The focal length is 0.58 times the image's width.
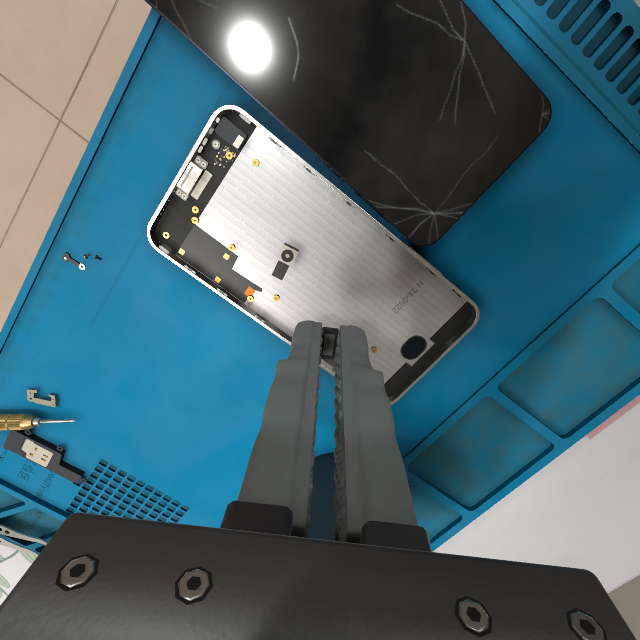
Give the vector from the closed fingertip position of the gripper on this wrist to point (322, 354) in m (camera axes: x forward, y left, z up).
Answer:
(-0.001, 0.003, -0.006)

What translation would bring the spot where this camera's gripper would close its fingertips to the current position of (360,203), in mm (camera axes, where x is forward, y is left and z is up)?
(12, -15, 64)

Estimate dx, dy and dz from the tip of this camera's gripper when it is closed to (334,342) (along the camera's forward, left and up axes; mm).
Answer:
(-3, -2, -1)

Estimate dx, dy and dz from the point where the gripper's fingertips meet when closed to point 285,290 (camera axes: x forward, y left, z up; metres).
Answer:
(0.029, 0.022, 0.024)

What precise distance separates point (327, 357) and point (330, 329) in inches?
0.52

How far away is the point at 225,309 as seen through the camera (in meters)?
0.203

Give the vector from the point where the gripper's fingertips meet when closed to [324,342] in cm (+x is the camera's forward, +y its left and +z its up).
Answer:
(-0.3, 0.2, -0.1)

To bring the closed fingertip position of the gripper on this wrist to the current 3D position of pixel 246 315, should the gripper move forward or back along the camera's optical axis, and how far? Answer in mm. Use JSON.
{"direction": "forward", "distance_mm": 36}

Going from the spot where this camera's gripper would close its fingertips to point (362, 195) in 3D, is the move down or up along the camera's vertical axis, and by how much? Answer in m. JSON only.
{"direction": "up", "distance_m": 0.065}

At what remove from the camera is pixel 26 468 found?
251 mm

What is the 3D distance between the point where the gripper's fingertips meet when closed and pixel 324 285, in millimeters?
38

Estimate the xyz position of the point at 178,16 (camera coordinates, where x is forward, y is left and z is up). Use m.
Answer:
(0.148, 0.055, 0.117)

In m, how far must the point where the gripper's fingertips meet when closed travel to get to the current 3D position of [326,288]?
0.037

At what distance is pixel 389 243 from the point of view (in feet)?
0.608

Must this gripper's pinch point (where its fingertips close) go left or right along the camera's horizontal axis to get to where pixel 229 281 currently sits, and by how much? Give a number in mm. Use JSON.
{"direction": "left", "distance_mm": 50}

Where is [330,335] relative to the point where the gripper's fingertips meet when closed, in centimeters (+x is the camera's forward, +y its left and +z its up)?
(-0.4, -0.1, 0.2)

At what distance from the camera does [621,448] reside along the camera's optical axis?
22.9 cm

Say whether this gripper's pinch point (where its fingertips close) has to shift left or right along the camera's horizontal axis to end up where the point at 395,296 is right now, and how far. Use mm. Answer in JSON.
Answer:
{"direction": "right", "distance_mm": 35}
